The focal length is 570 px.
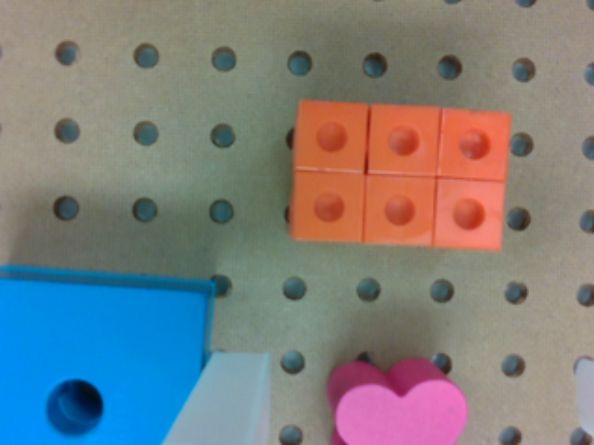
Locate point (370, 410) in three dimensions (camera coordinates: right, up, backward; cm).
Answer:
(2.1, -5.4, -16.6)

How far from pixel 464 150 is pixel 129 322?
4.06 inches

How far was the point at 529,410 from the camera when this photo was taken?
19.6 centimetres

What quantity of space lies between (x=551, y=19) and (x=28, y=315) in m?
0.186

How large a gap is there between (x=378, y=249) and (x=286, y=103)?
57mm

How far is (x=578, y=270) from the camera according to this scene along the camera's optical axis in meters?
0.195

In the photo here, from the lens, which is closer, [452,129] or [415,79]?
[452,129]

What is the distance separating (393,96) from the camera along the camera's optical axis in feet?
0.623

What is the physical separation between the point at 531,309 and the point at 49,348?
15.1cm

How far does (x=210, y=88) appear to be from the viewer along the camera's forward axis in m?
0.187

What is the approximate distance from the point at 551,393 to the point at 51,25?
0.205 m

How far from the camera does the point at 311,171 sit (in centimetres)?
15.3

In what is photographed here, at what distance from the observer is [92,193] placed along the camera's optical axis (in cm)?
18.7

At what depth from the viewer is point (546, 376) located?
0.196 m

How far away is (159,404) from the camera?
0.526 feet

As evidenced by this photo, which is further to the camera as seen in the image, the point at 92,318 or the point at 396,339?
the point at 396,339

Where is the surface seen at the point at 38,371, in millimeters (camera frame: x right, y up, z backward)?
(-71, -41, -159)

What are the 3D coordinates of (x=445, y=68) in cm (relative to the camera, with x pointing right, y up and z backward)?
(5.0, 5.2, -19.3)

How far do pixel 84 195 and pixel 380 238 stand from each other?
0.098 m

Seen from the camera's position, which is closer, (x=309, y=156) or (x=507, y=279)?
(x=309, y=156)

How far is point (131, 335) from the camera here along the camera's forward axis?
159mm
